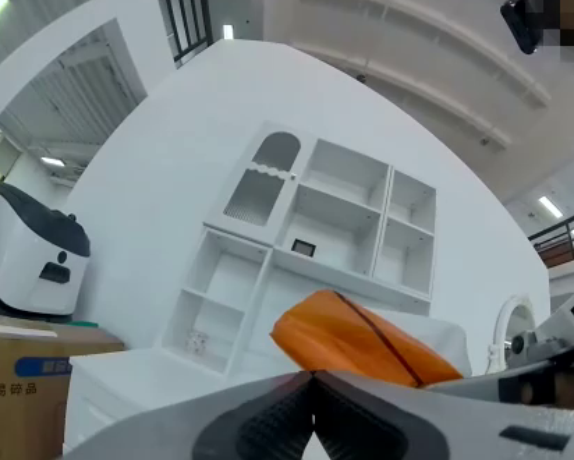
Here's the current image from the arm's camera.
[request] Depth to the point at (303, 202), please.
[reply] 106 cm
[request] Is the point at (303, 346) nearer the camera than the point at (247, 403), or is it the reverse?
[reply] the point at (247, 403)
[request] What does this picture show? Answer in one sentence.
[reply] A gripper's dark fingers are at the bottom edge, near an orange item with a dark stripe, with a white shelving unit against a white wall behind it.
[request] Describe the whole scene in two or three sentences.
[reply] The tilted view looks up at a white wall with white shelves and a cabinet, most of whose compartments are empty, under a high pale ceiling with beams. An orange item with a dark stripe sits just beyond the black gripper fingers at the bottom. On the left a white and dark machine rests on a cardboard box, and on the right there is part of a robotic-looking arm and a white rounded frame.
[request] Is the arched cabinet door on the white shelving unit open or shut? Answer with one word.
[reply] Shut
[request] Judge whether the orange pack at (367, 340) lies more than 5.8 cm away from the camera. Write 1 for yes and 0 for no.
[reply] 1
